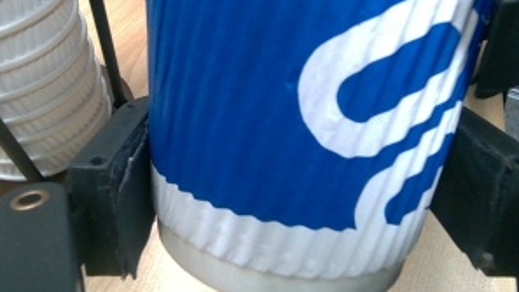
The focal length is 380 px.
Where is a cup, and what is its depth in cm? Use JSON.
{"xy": [320, 4], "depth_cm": 5.0}
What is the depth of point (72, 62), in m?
0.170
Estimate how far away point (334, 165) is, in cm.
6.0
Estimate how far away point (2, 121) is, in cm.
15.5
